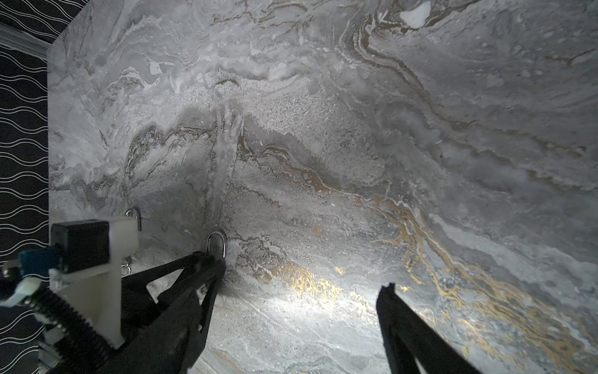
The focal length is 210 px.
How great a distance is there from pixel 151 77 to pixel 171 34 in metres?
0.070

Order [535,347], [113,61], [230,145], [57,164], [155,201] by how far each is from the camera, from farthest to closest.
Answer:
[57,164]
[113,61]
[155,201]
[230,145]
[535,347]

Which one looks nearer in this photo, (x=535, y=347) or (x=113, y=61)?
(x=535, y=347)

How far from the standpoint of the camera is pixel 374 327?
0.177 m

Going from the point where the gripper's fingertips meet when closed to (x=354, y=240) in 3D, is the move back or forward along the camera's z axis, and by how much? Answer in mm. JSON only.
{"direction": "forward", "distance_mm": 92}

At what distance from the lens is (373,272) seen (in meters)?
0.179

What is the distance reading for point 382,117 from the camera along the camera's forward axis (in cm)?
17.8

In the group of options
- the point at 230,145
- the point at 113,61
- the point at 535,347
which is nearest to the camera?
the point at 535,347

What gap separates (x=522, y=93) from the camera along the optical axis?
13.9 centimetres

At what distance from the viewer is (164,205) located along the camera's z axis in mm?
312

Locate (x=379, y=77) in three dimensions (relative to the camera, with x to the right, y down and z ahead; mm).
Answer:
(79, -84, 180)

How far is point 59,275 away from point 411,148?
26.7cm

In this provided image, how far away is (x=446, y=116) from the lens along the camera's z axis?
158 millimetres

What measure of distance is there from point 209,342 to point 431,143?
1.054 feet

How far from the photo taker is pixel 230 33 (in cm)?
25.9

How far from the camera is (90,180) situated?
0.423 metres

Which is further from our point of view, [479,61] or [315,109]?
[315,109]

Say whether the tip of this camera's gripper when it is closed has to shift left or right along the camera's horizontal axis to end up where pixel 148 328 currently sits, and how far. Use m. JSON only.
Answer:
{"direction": "left", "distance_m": 0.047}

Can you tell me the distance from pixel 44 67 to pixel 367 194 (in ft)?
3.029

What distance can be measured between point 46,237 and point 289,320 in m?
0.731

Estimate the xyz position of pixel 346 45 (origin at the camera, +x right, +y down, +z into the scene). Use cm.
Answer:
(5.4, -11.9, 19.3)

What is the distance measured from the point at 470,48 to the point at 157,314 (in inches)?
12.41

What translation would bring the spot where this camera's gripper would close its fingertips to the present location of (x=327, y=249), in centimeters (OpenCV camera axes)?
(3.8, 0.9, 10.3)

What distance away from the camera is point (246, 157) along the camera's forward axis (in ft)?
0.801

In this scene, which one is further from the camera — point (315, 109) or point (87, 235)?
point (315, 109)

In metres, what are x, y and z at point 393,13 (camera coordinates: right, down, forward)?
(0.089, -0.133, 0.176)

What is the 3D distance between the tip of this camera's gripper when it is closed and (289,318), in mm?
144
